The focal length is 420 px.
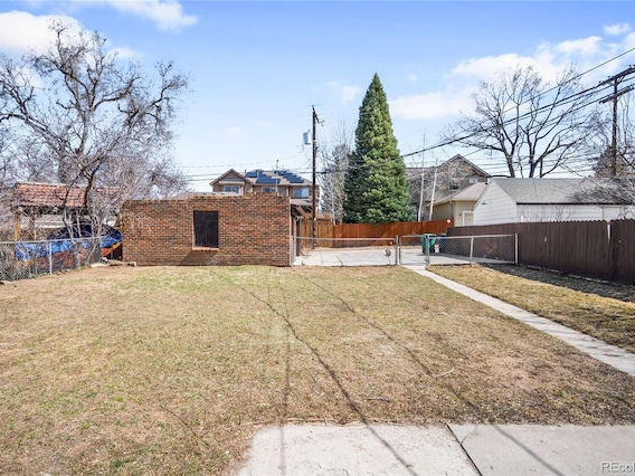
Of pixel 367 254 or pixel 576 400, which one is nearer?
pixel 576 400

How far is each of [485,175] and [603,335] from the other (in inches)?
1598

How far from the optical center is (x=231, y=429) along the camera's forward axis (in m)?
3.25

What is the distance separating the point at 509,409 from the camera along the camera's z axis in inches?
141

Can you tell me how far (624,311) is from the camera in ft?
25.4

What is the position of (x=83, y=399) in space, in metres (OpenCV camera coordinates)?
(-2.12, 1.46, 3.80)

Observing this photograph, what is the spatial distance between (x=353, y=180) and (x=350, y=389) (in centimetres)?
3038

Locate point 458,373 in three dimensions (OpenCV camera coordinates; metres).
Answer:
(1.49, 1.43, 4.44)

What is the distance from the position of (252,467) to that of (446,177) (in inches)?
1670

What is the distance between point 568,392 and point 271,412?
2761 millimetres

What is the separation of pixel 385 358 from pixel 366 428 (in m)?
1.76

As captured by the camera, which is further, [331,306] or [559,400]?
[331,306]

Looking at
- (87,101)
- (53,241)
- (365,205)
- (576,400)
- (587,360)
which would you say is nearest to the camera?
(576,400)

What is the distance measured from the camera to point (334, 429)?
3278mm

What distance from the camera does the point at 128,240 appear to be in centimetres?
1563

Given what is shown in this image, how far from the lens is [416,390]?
401 cm

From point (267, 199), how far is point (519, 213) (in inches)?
521

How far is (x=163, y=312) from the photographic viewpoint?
763cm

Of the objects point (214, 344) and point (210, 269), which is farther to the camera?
point (210, 269)

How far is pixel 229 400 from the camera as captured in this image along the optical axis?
3.77m

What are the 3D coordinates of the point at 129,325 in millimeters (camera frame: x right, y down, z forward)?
(-2957, 1377, 6597)

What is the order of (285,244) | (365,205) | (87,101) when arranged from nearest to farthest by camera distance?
1. (285,244)
2. (87,101)
3. (365,205)

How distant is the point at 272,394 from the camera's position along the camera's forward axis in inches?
154
